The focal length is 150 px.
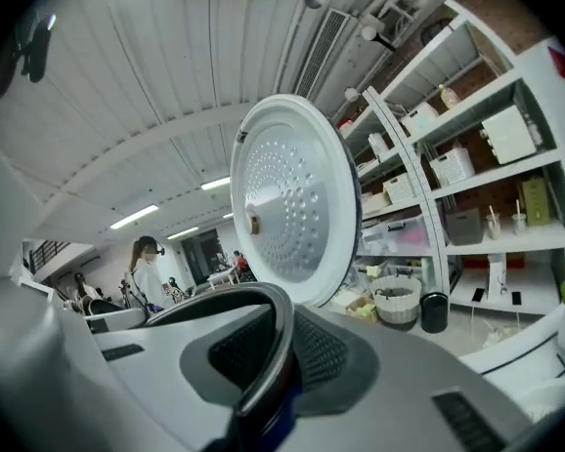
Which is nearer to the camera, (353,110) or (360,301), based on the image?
(360,301)

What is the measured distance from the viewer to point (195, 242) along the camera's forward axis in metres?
4.806

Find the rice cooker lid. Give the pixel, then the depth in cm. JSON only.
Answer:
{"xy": [292, 204], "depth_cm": 14.1}

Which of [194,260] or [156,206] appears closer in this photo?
[156,206]

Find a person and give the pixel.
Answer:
[148, 272]

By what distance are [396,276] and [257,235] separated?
142.0 centimetres

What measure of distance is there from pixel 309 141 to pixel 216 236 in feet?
17.898

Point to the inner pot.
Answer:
(249, 293)

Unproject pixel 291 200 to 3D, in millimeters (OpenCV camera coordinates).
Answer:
(9, -24, 140)

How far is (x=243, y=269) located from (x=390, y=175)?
15.103 ft

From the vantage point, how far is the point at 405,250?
106.2 cm

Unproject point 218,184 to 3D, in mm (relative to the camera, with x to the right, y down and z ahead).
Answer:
(-1214, -810, 2650)

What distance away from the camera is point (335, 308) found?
1596 millimetres

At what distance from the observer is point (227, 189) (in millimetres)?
3925

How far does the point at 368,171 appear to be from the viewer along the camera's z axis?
4.081 feet

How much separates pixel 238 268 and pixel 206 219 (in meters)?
2.050

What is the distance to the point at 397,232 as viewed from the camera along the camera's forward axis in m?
1.085

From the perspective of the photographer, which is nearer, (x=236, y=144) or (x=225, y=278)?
(x=236, y=144)

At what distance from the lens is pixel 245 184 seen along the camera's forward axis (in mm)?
246

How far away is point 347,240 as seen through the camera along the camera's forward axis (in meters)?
0.107
